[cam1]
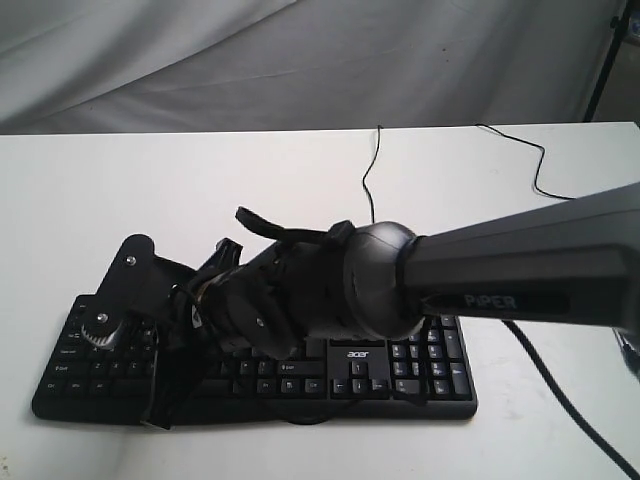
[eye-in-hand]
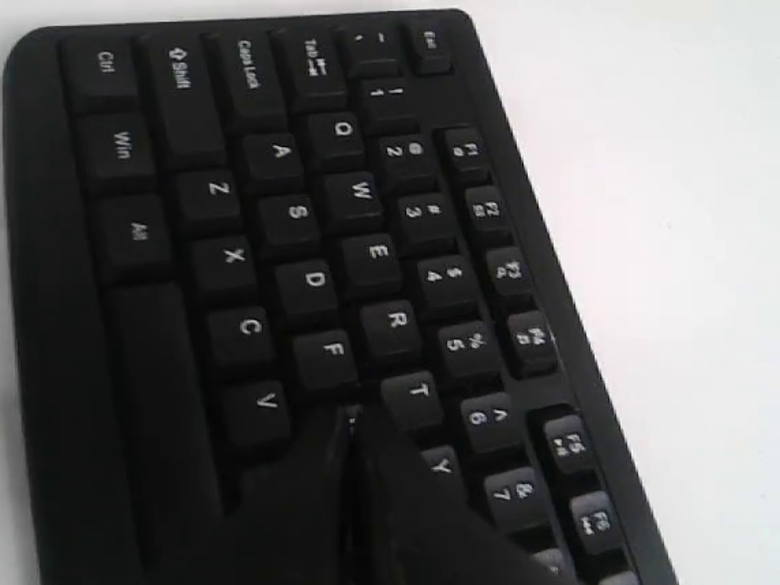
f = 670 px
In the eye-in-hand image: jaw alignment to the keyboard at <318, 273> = left: 7 mm, then up: 19 mm
